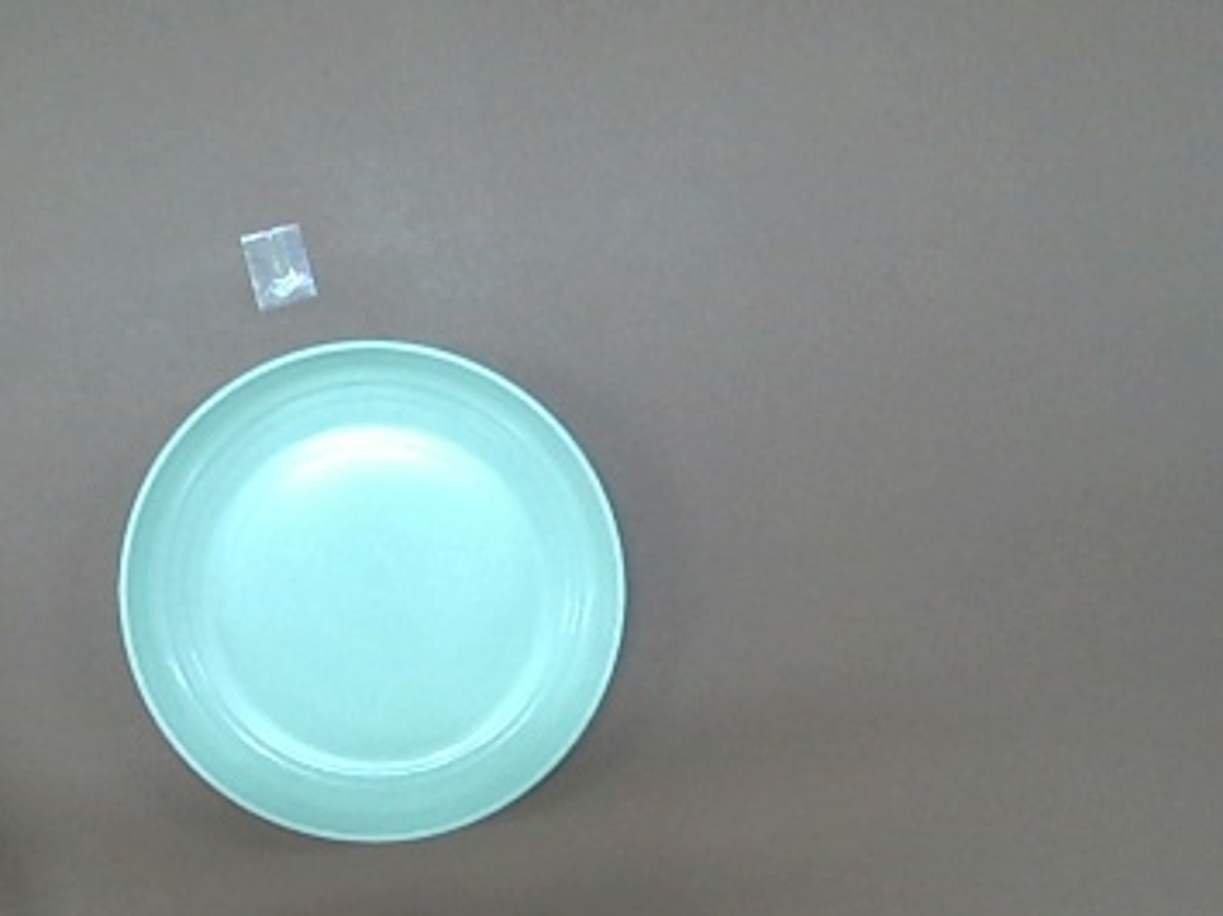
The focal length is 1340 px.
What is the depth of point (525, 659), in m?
0.55
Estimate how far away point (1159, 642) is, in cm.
55.4
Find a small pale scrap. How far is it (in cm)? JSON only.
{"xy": [277, 256], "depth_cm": 53.2}
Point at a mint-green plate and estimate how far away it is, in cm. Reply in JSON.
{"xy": [370, 563], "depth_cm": 54.2}
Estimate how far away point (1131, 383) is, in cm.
54.2
